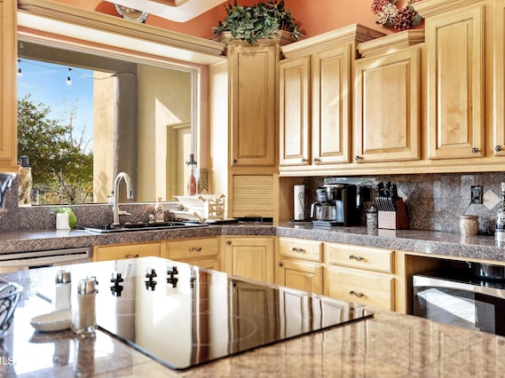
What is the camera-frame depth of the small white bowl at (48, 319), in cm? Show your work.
Edge pixels: (30, 323), (71, 318)
True span parallel to the image plane: about 9.5 cm
Apparent span = sqrt((71 - 30)^2 + (323 - 318)^2) = 41 px
Focal length: about 470 px
Distance = focal length * true span / apparent span = 470 * 9.5 / 41 = 108.9 cm
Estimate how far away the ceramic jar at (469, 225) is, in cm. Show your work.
Edge pixels: (468, 214), (468, 236)
True span parallel to the image plane: about 14.0 cm
Apparent span = 236 - 214 = 22 px
Distance = focal length * true span / apparent span = 470 * 14.0 / 22 = 299.1 cm
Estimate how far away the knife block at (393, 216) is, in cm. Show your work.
Edge pixels: (398, 198), (398, 229)
True span parallel to the image plane: about 22.9 cm
Apparent span = 229 - 198 = 31 px
Distance = focal length * true span / apparent span = 470 * 22.9 / 31 = 347.2 cm
